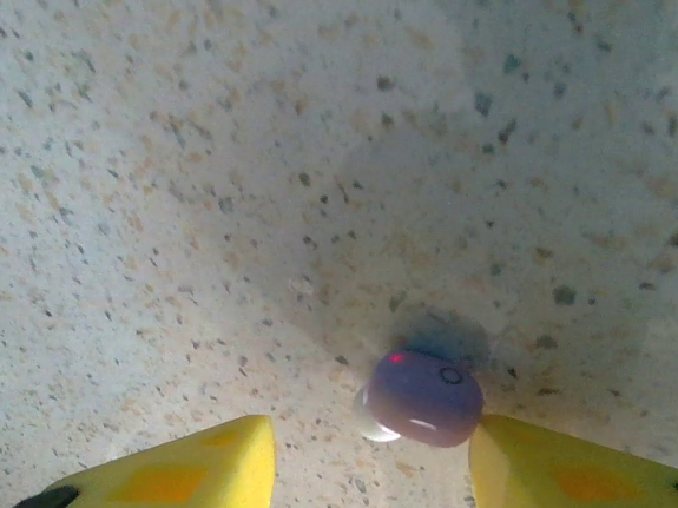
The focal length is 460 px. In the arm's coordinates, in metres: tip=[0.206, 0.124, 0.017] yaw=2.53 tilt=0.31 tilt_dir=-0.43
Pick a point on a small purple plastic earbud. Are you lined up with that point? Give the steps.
Small purple plastic earbud: pixel (423, 398)
Where the gripper would land: (374, 432)
Gap right in the image ≈ 0.010 m
Gap up in the image ≈ 0.014 m
Image right, in the arm's axes = (cos(yaw), sin(yaw)) = (cos(2.53), sin(2.53)) = (-0.819, 0.574)
Image up, in the arm's axes = (-sin(yaw), cos(yaw)) = (-0.574, -0.819)
Move = gap right × image right + gap up × image up = 0.010 × (-0.819, 0.574) + 0.014 × (-0.574, -0.819) = (-0.016, -0.006) m
Goal = tip + move = (0.206, 0.124) + (-0.016, -0.006) = (0.190, 0.118) m
Distance to move = √((-0.016)² + (-0.006)²) = 0.017 m
Lined up (within 0.02 m)? 0.017 < 0.02, so yes
